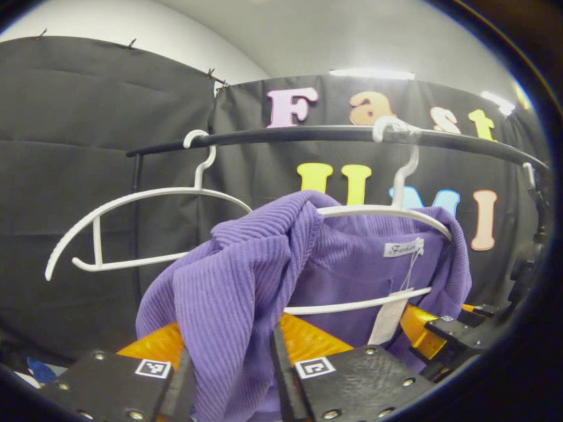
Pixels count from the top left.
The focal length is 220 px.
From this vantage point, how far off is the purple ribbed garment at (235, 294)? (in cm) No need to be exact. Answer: 10 cm
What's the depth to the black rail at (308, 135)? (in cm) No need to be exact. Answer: 21 cm
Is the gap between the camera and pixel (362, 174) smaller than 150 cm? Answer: yes
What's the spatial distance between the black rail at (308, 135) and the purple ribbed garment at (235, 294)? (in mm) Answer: 188 mm
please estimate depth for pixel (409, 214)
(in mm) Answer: 175 mm
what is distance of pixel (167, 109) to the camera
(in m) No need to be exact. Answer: 0.88 m
